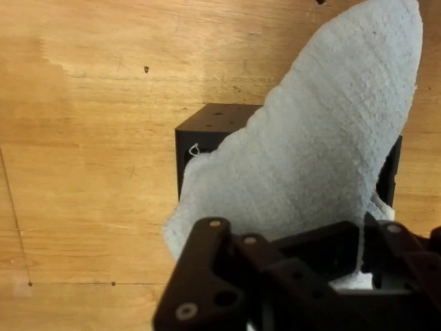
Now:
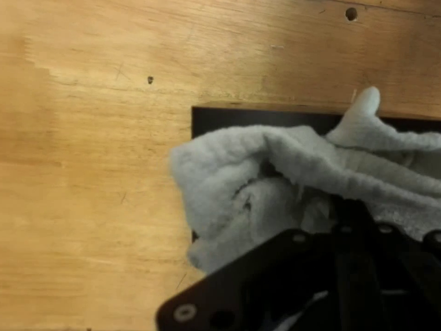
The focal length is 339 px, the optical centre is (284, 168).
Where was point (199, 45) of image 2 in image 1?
[185, 36]
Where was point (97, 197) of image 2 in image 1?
[111, 172]
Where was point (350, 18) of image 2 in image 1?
[319, 2]
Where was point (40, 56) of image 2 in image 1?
[53, 54]
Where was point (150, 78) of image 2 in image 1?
[146, 67]
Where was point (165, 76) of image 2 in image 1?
[159, 65]
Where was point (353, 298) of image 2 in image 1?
on the gripper
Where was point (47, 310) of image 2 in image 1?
[78, 267]
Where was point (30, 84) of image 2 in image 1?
[47, 79]
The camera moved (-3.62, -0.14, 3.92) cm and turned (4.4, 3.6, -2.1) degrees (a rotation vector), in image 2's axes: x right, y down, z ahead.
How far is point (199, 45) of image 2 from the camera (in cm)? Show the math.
In image 1: (185, 36)
Lens distortion: small
With the camera's turn undone = (185, 36) rotated by (-4.4, -3.6, 2.1) degrees = (169, 59)
Shift in x = 169 - 199 = -30 px
Pixels from centre = 169 - 284 = -115 px
Depth = (focal length × move right - pixels from centre × move ahead) / shift = (339 × (-3.62) - (-115) × 3.92) / (-30) = (-1227.18 - (-450.8)) / (-30) = -776.38 / (-30) = 25.9 cm
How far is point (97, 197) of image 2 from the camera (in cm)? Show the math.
In image 1: (111, 172)
Lens distortion: small
With the camera's turn undone = (111, 172) rotated by (-4.4, -3.6, 2.1) degrees = (82, 192)
Shift in x = 82 - 97 = -15 px
Pixels from centre = 82 - 284 = -202 px
Depth = (focal length × move right - pixels from centre × move ahead) / shift = (339 × (-3.62) - (-202) × 3.92) / (-15) = (-1227.18 - (-791.84)) / (-15) = -435.34 / (-15) = 29.0 cm
